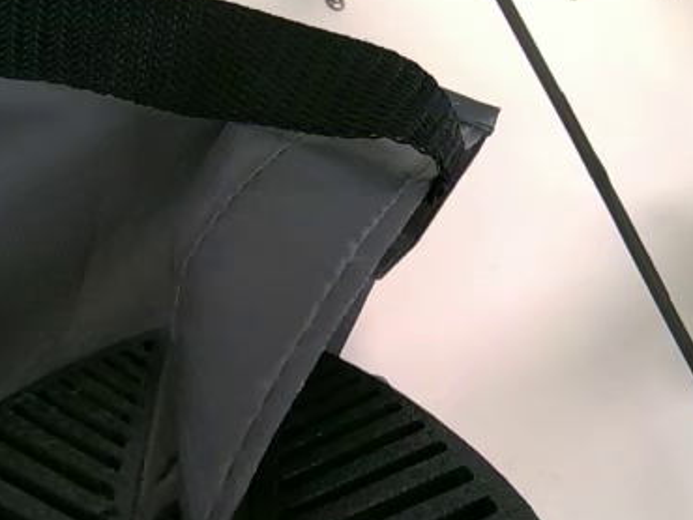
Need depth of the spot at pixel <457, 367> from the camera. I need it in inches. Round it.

Estimated at 18 inches.

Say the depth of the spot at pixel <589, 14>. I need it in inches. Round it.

Its depth is about 27 inches.

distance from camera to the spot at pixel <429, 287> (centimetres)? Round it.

47 centimetres or so.

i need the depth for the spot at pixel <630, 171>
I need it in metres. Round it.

It's about 0.62 metres away.

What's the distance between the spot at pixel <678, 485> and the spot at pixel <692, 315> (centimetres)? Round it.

Approximately 14 centimetres.

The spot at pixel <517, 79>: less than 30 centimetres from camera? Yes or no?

No

